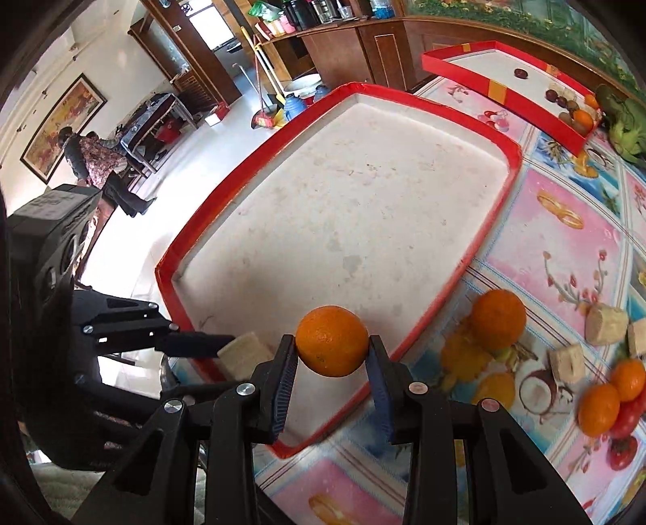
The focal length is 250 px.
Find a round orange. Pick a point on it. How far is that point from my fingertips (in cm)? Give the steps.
Where the fingertips would meet: at (331, 346), depth ≈ 12.9 cm
Round orange: at (332, 340), depth ≈ 10.5 cm
Forward = object depth - fingertip depth = 10.5 - 12.9 = -2.4 cm
Right of the fingertips ≈ 0.0 cm
Down from the fingertips ≈ -0.9 cm
Straight-line distance = √(forward² + right² + down²) = √((-2.4)² + 0.0² + (-0.9)²) = 2.6 cm
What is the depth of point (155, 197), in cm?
212.3
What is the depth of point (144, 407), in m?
0.078
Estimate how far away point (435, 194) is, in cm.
17.8
